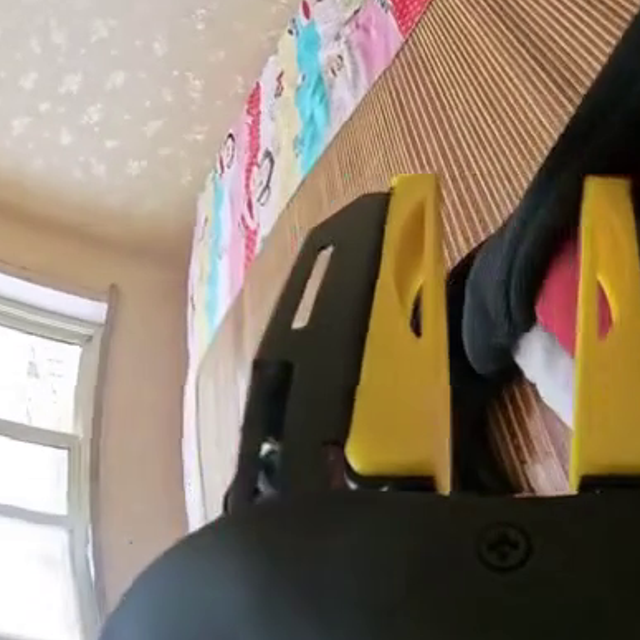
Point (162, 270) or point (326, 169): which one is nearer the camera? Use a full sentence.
Weighing point (162, 270) against point (326, 169) for camera distance, the nearer is point (326, 169).
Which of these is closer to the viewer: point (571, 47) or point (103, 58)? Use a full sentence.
When point (571, 47) and point (103, 58) are compared by distance to the camera, the closer is point (571, 47).
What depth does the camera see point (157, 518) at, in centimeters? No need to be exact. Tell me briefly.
The distance from the camera to point (157, 518) is 199 cm.
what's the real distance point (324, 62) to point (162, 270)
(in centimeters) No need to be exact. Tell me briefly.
The distance separating point (324, 62) and point (162, 270) is roughly 176 cm.
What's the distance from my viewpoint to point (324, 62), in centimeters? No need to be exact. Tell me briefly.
The distance between the lens and point (324, 62) is 109 cm.
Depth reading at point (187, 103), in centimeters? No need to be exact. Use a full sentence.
Relative to the camera, point (187, 103) sits at a depth of 183 cm.
